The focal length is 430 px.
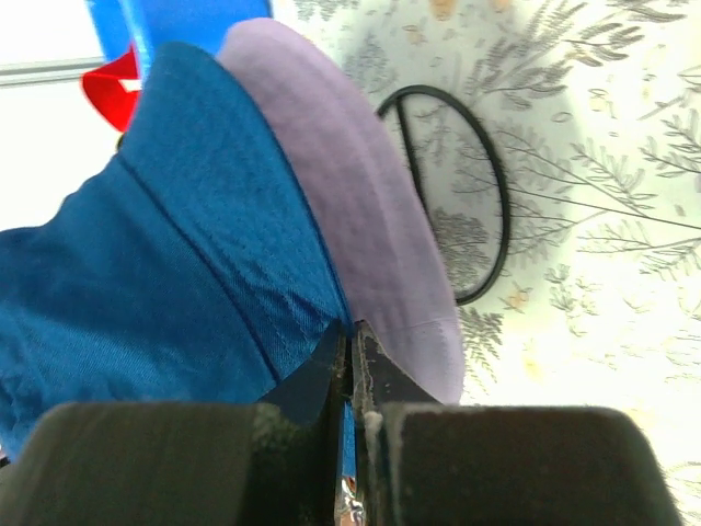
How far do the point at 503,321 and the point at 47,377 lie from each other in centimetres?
22.7

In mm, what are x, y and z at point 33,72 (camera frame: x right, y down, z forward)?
(-582, -354, 769)

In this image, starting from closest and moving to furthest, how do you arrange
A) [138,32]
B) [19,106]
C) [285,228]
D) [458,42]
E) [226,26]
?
[285,228]
[458,42]
[138,32]
[226,26]
[19,106]

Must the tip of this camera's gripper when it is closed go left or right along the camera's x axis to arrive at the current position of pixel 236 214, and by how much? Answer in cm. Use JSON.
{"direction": "left", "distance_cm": 4.2}

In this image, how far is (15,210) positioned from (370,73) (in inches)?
30.41

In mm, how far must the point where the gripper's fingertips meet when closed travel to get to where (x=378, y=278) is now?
17

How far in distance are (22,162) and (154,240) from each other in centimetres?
81.2

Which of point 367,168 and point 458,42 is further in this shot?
point 458,42

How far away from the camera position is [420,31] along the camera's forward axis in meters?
0.240

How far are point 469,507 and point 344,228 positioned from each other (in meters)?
0.125

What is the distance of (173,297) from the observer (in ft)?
0.537

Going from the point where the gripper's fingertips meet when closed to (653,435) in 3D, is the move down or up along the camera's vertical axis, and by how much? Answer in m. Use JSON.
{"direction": "down", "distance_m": 0.057}

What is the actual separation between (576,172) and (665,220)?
1.57 inches

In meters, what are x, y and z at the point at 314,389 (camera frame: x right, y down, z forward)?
(-0.008, 0.023, 0.082)

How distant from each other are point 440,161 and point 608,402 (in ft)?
0.513

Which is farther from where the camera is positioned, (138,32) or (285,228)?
(138,32)

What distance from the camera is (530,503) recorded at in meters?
0.029

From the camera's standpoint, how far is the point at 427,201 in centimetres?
28.0

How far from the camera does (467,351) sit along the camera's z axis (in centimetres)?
29.2

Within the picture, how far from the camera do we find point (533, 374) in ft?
0.799

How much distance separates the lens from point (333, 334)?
4.68 inches

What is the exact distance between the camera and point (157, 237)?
0.169 metres

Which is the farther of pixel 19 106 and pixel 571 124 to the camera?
pixel 19 106

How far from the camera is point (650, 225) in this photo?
0.165 metres

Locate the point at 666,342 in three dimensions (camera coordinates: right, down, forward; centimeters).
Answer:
(12.7, 3.0, 17.3)

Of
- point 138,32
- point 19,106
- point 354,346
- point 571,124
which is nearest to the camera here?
point 354,346

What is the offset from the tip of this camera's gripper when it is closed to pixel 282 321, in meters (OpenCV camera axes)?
(-0.025, 0.000, 0.001)
